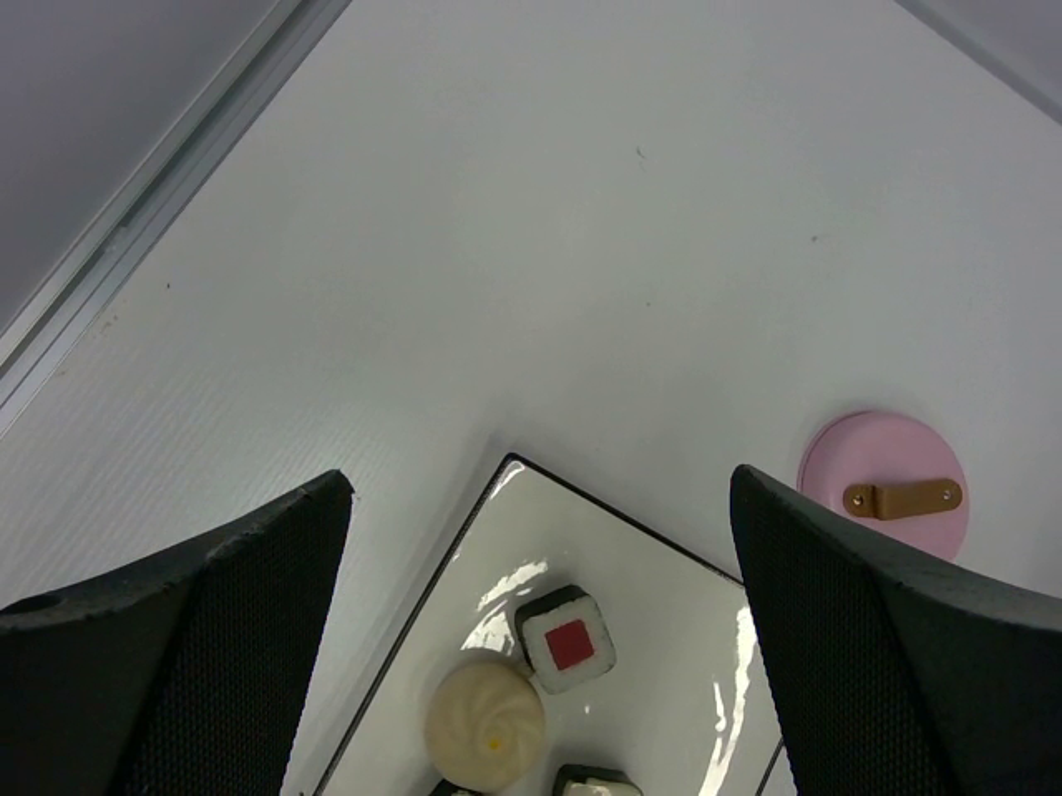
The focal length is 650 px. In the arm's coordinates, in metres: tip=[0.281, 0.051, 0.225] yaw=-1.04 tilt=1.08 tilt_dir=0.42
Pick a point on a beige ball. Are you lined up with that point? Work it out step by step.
Beige ball: pixel (485, 728)
Spot straight below the gripper: (456, 506)
Gap right in the picture ≈ 0.012 m
Gap up in the picture ≈ -0.103 m
Picture right, in the arm's axes = (cos(yaw), sin(yaw)) = (cos(-1.04), sin(-1.04)) = (0.506, -0.862)
Picture up, in the arm's axes = (-sin(yaw), cos(yaw)) = (0.862, 0.506)
Move = gap right × picture right + gap up × picture up = 0.012 × (0.506, -0.862) + (-0.103) × (0.862, 0.506) = (-0.083, -0.062) m
Target = tip + move = (0.281, 0.051) + (-0.083, -0.062) = (0.198, -0.011) m
Length of the move = √((-0.083)² + (-0.062)²) = 0.104 m
Lined up (within 0.02 m)? 0.104 ≥ 0.02, so no
